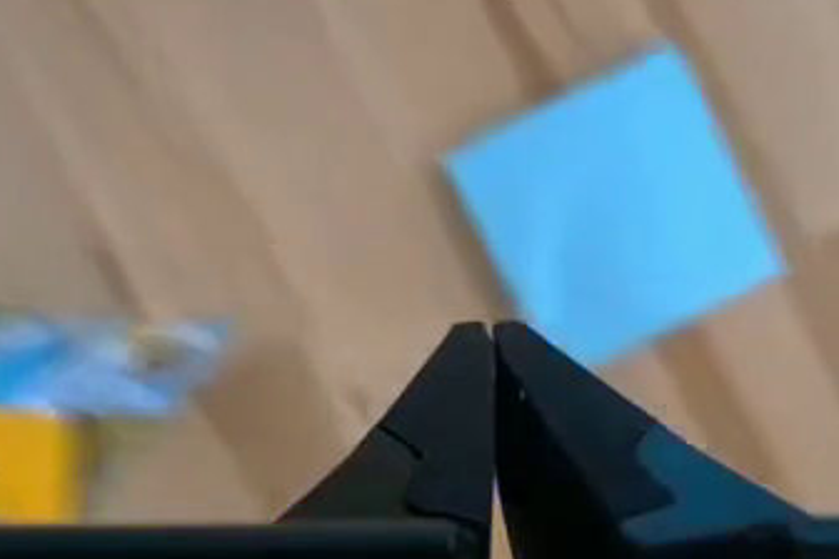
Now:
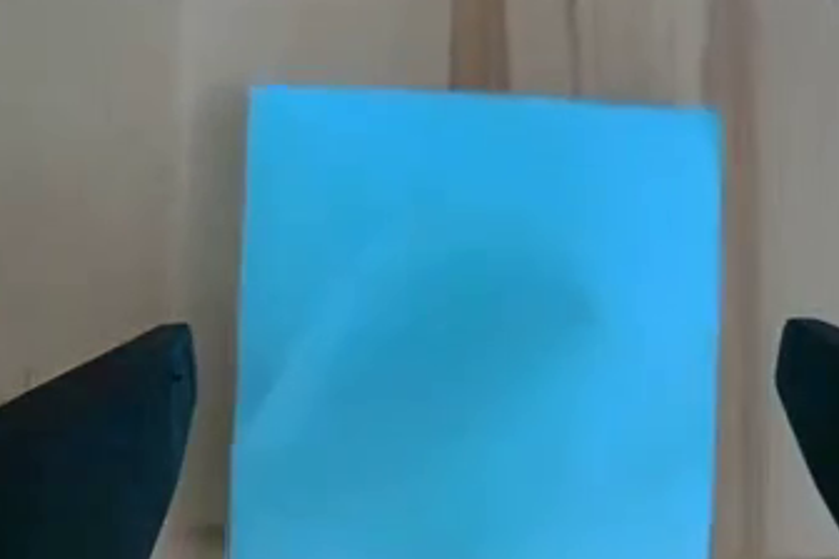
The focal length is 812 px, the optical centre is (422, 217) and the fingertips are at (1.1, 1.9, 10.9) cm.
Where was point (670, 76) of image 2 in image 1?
[633, 26]
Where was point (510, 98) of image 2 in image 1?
[567, 93]
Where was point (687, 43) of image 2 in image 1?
[637, 9]
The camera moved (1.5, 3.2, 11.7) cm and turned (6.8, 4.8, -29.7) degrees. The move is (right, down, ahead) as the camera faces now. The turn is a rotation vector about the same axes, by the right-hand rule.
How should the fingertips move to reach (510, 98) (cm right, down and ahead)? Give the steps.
Match in image 1: (567, 93)
Lens distortion: small
Corrected for the turn = (567, 93) rotated by (-6.8, -4.8, 29.7) degrees = (517, 256)
Shift in y = 256 - 98 = 158 px
Pixels from centre = 256 - 217 = 39 px
Depth = (focal length · move down - pixels from centre · move ahead) / shift = (812 · 3.2 - 39 · 11.7) / 158 = (2598.4 - 456.3) / 158 = 2142.1 / 158 = 13.6 cm
Right of the camera = (x - centre x) · depth / focal length = (510 - 422) · 13.6 / 812 = 1.5 cm
Down from the camera = (y - centre y) · depth / focal length = (98 - 217) · 13.6 / 812 = -2.0 cm
Offset = (right, down, depth) - fingertips = (1.5, -2.0, 13.6) - (1.1, 1.9, 10.9) = (0.4, -3.9, 2.7) cm
Would the fingertips close on that exact spot? no
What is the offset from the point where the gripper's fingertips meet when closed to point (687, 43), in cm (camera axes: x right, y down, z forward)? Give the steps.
Match in image 1: (637, 9)
Lens distortion: small
Corrected for the turn = (637, 9) rotated by (-6.8, -4.8, 29.7) degrees = (613, 219)
Shift in y = 219 - 43 = 176 px
Pixels from centre = 219 - 217 = 2 px
Depth = (focal length · move down - pixels from centre · move ahead) / shift = (812 · 3.2 - 2 · 11.7) / 176 = (2598.4 - 23.4) / 176 = 2575 / 176 = 14.6 cm
Right of the camera = (x - centre x) · depth / focal length = (687 - 422) · 14.6 / 812 = 4.8 cm
Down from the camera = (y - centre y) · depth / focal length = (43 - 217) · 14.6 / 812 = -3.1 cm
Offset = (right, down, depth) - fingertips = (4.8, -3.1, 14.6) - (1.1, 1.9, 10.9) = (3.7, -5.0, 3.7) cm
Would the fingertips close on that exact spot? no
